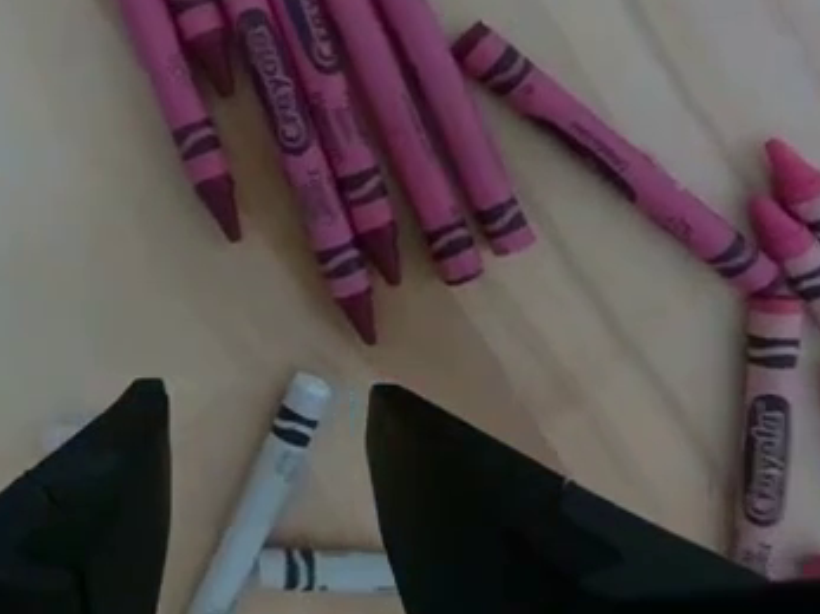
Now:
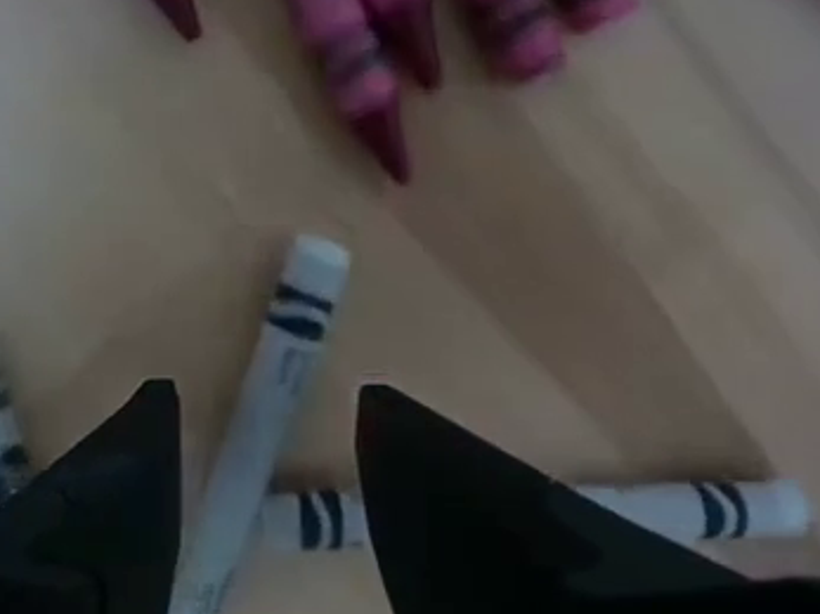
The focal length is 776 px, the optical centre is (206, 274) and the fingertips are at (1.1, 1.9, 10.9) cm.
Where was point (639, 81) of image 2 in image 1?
[536, 287]
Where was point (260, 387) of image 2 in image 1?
[263, 475]
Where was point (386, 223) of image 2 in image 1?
[361, 370]
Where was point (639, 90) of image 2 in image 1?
[536, 293]
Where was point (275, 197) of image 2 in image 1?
[283, 349]
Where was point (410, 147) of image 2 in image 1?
[378, 322]
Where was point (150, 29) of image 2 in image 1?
[207, 236]
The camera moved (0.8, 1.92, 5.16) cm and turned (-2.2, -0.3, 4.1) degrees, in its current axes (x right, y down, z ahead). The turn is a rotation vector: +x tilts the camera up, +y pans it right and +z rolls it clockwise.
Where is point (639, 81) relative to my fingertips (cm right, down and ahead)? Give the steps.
Same point in image 1: (536, 287)
Lens distortion: small
Corrected for the turn = (536, 287) rotated by (2.2, 0.3, -4.1) degrees = (540, 233)
Parallax in y = 233 - 81 = 152 px
Pixels from centre = 233 - 274 = -41 px
Depth = (focal length × move down - pixels from centre × move ahead) / parallax = (776 × 1.92 - (-41) × 5.16) / 152 = (1489.92 - (-211.56)) / 152 = 1701.48 / 152 = 11.2 cm
Right of the camera = (x - centre x) × depth / focal length = (639 - 206) × 11.2 / 776 = 6.2 cm
Down from the camera = (y - centre y) × depth / focal length = (81 - 274) × 11.2 / 776 = -2.8 cm
Offset = (right, down, depth) - fingertips = (6.2, -2.8, 11.2) - (1.1, 1.9, 10.9) = (5.1, -4.7, 0.3) cm
Between the fingers? no
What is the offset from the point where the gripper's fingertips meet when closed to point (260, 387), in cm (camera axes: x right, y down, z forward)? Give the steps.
Same point in image 1: (263, 475)
Lens distortion: small
Corrected for the turn = (263, 475) rotated by (2.2, 0.3, -4.1) degrees = (280, 439)
Parallax in y = 439 - 387 = 52 px
Pixels from centre = 439 - 274 = 165 px
Depth = (focal length × move down - pixels from centre × move ahead) / parallax = (776 × 1.92 - 165 × 5.16) / 52 = (1489.92 - 851.4) / 52 = 638.52 / 52 = 12.3 cm
Right of the camera = (x - centre x) × depth / focal length = (260 - 206) × 12.3 / 776 = 0.9 cm
Down from the camera = (y - centre y) × depth / focal length = (387 - 274) × 12.3 / 776 = 1.8 cm
Offset = (right, down, depth) - fingertips = (0.9, 1.8, 12.3) - (1.1, 1.9, 10.9) = (-0.2, -0.1, 1.4) cm
Between the fingers? maybe
